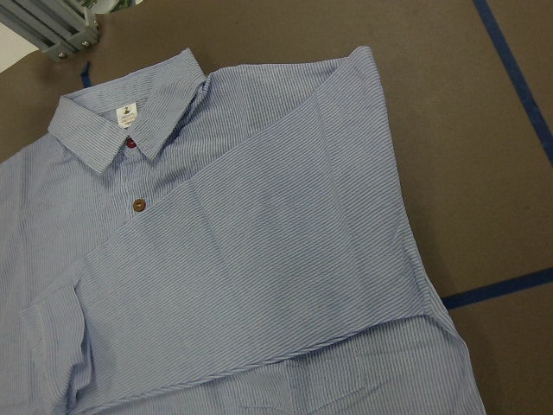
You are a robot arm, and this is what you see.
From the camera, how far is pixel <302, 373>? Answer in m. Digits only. 0.314
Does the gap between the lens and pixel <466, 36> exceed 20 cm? Yes.
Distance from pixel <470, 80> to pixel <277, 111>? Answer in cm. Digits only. 17.0
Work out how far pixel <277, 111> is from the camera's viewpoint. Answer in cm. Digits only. 38.0
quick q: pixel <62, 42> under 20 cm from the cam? No.
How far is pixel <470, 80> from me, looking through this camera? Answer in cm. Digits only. 33.9
